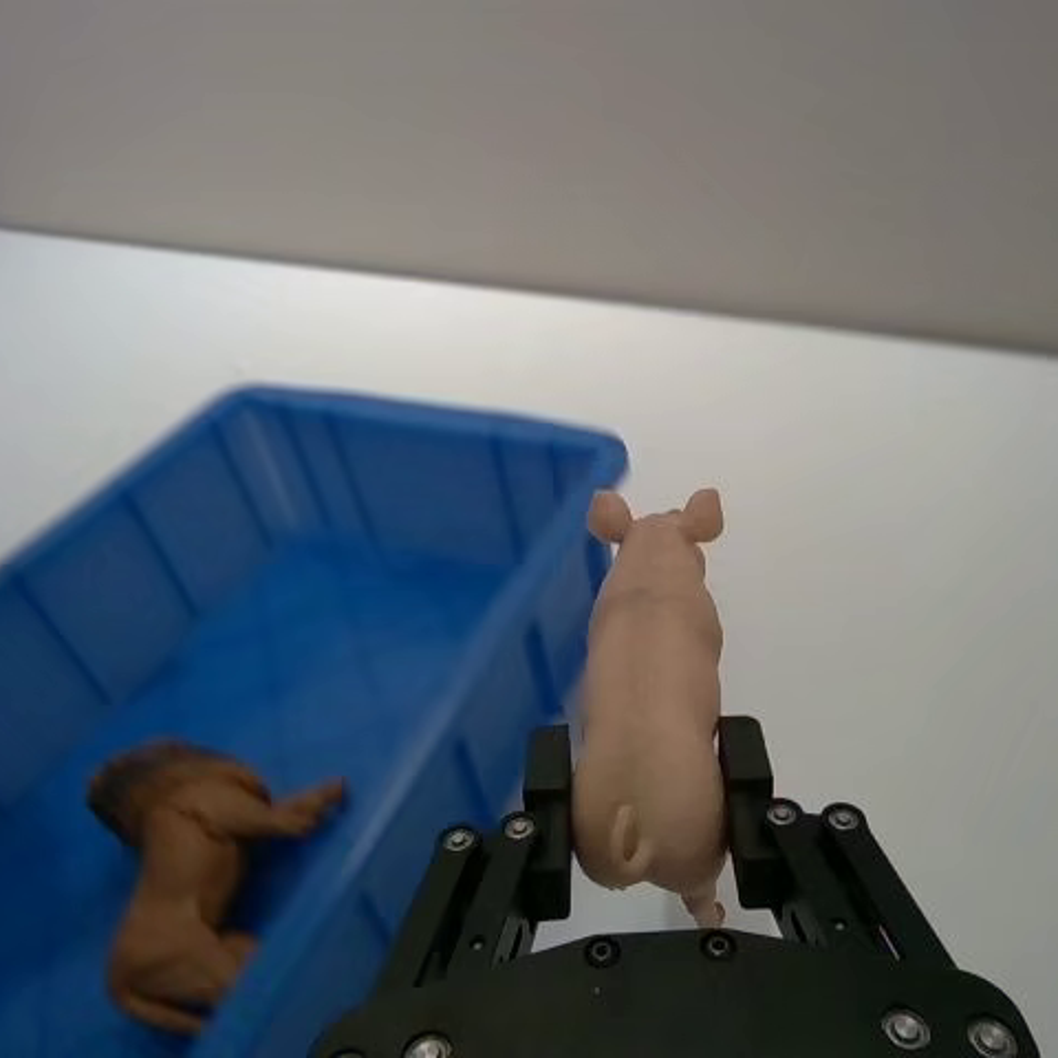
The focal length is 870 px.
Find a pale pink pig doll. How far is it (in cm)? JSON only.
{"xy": [651, 814], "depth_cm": 15.2}
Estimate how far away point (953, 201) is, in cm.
42.6
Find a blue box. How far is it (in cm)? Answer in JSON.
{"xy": [327, 585], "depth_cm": 36.1}
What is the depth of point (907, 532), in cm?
36.1
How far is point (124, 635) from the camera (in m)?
0.318
